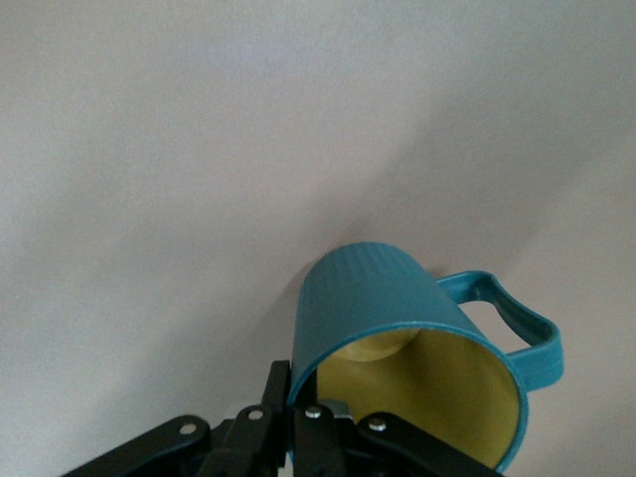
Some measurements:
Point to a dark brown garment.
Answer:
Not in this picture.
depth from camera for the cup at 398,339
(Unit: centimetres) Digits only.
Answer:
23.0
